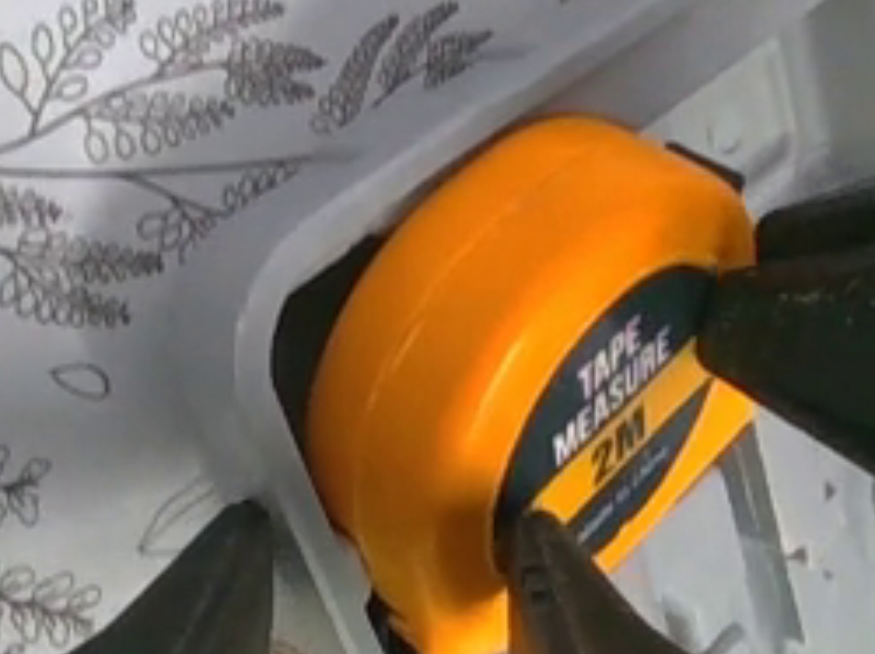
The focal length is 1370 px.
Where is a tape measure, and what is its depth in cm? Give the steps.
Pixel: (505, 368)
Edges: (358, 543), (722, 180)
Size in pixels = √((722 − 358)² + (543 − 180)²) = 514 px
True size ≈ 5.4 cm
Depth = focal length × true size ÷ size in pixels = 1370 × 5.4 ÷ 514 = 14.4 cm
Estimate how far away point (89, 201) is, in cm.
14.0
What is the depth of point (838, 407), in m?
0.14
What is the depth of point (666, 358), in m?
0.15
